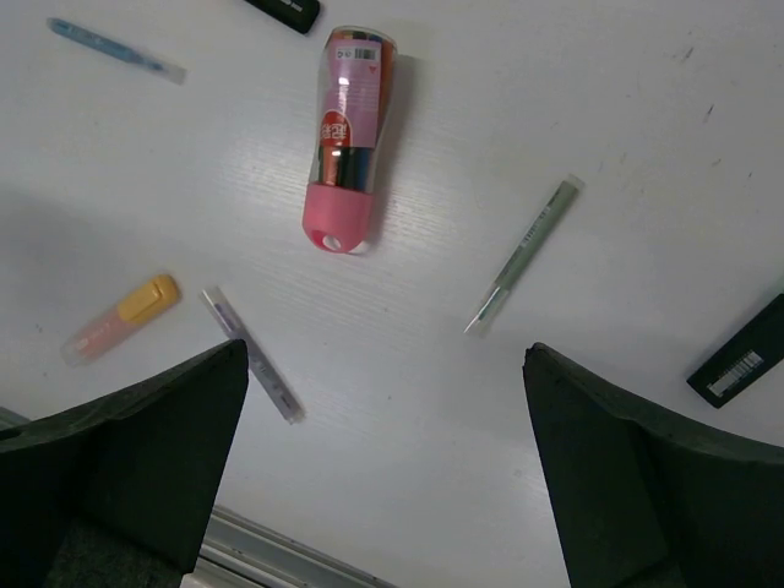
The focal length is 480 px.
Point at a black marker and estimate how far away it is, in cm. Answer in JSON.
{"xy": [741, 355], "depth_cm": 27.7}
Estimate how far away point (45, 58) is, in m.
0.379
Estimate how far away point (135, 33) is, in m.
0.359
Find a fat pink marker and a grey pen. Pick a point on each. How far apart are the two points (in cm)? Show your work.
Fat pink marker: at (346, 135), depth: about 28.8 cm
Grey pen: at (523, 252), depth: about 30.4 cm
Difference in the image plane: about 13.0 cm
Depth difference = 30.4 - 28.8 = 1.6 cm
Total distance = sqrt(difference in the image plane^2 + depth difference^2) = sqrt(13.0^2 + 1.6^2) = 13.1 cm
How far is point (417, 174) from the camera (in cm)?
32.1
